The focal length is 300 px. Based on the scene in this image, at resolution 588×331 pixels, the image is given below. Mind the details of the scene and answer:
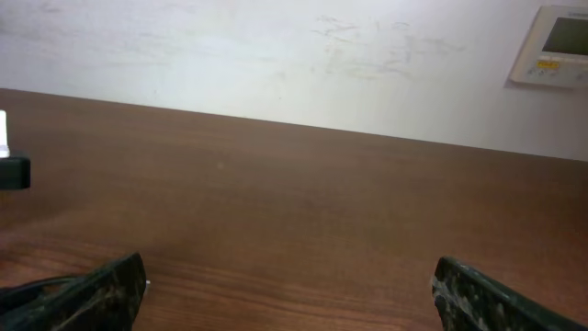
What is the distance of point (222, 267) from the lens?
0.298 metres

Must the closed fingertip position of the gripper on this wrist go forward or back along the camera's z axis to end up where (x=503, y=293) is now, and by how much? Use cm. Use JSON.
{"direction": "back", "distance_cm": 2.8}

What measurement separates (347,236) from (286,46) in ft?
1.224

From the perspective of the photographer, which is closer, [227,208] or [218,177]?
[227,208]

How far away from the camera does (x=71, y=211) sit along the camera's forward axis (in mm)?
346

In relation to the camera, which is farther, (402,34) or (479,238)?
(402,34)

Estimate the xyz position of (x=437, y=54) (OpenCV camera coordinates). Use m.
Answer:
(0.262, -0.196, 0.532)

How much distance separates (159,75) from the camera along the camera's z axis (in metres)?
0.606

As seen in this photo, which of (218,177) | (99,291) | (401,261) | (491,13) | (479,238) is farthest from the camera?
(491,13)

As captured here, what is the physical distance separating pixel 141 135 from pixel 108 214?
0.698 ft

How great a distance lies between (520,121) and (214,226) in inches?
23.69

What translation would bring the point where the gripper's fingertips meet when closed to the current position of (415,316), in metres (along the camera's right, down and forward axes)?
(0.113, 0.103, 0.174)

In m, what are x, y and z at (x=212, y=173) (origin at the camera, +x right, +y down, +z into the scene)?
(-0.117, 0.014, 0.442)

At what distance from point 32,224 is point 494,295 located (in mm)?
417

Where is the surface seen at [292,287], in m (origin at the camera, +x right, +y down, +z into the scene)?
(0.001, 0.118, 0.285)

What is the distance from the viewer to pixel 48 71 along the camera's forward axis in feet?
2.057

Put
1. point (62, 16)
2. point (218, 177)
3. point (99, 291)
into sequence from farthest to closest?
point (62, 16), point (218, 177), point (99, 291)

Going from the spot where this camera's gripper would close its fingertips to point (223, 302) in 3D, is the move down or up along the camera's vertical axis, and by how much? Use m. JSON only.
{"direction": "down", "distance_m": 0.089}

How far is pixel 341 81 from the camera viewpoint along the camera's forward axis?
0.574 m

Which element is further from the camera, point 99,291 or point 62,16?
point 62,16

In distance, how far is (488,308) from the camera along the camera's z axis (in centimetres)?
6.9

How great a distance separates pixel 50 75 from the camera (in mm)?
631

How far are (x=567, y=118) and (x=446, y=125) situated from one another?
21.6cm

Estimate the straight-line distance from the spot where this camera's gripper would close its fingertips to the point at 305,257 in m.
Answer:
0.233

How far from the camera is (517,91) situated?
0.548 meters

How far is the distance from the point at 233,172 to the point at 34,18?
0.523 metres

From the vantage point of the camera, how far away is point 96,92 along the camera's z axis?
2.096 feet
